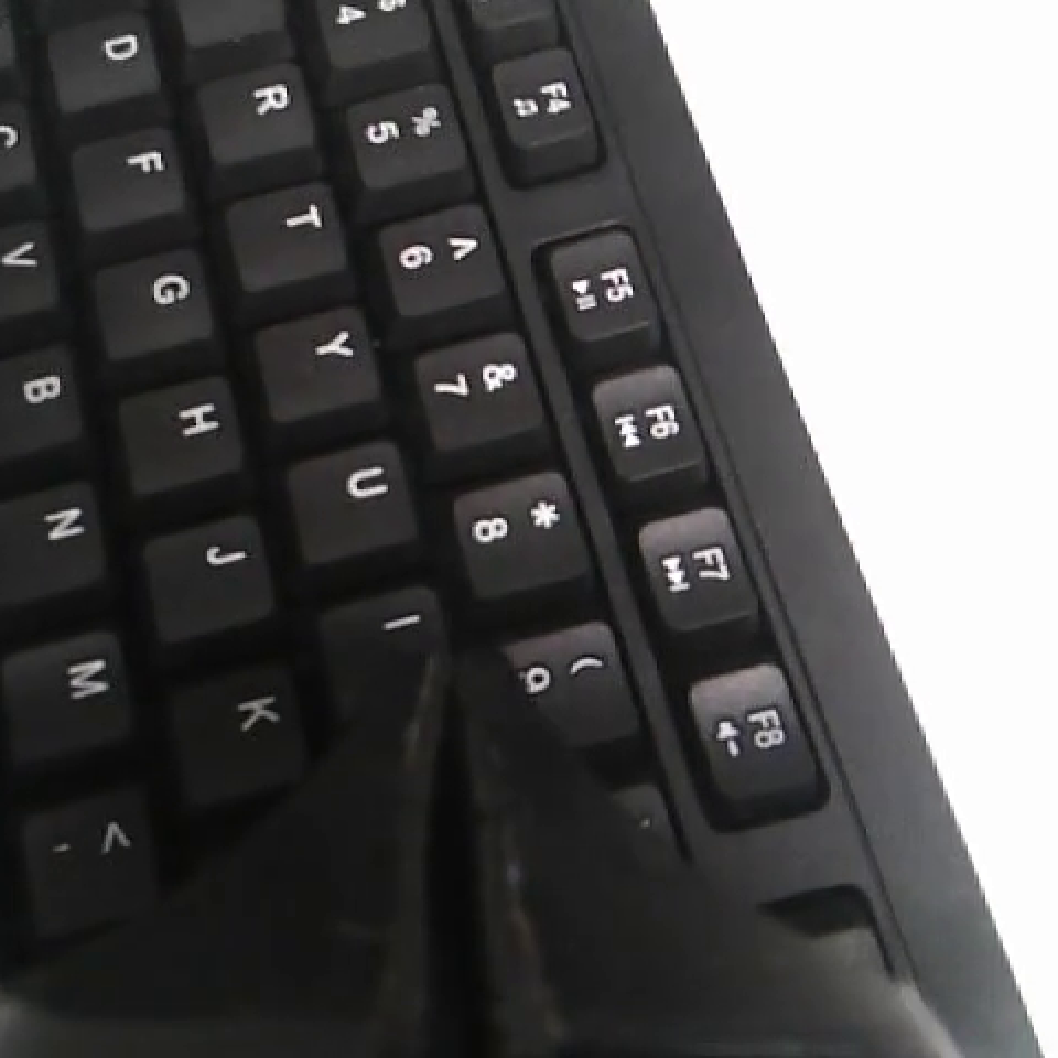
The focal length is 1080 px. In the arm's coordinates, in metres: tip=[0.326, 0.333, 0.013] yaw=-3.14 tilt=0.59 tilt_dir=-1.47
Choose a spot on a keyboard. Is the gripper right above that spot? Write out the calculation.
Keyboard: pixel (175, 441)
Where the gripper would land: (450, 788)
Gap right in the image ≈ -0.036 m
Gap up in the image ≈ 0.041 m
Image right, in the arm's axes = (cos(yaw), sin(yaw)) = (cos(-3.14), sin(-3.14)) = (-1.000, -0.002)
Image up, in the arm's axes = (-sin(yaw), cos(yaw)) = (0.002, -1.000)
Move = gap right · image right + gap up · image up = -0.036 · (-1.000, -0.002) + 0.041 · (0.002, -1.000) = (0.036, -0.041) m
New position = tip + move = (0.326, 0.333) + (0.036, -0.041) = (0.362, 0.292) m
Distance to move = √(0.036² + (-0.041)²) = 0.055 m
Lined up (within 0.02 m)? 0.055 ≥ 0.02, so no
